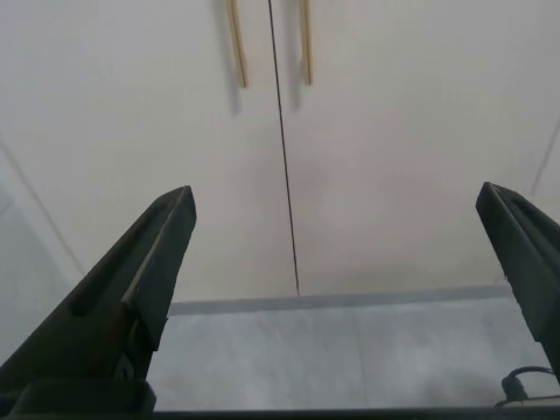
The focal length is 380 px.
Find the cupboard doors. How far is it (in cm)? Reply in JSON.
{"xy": [406, 105], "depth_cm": 52.5}
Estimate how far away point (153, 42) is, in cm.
44.9
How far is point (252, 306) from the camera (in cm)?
86.9
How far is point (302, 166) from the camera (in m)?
0.580
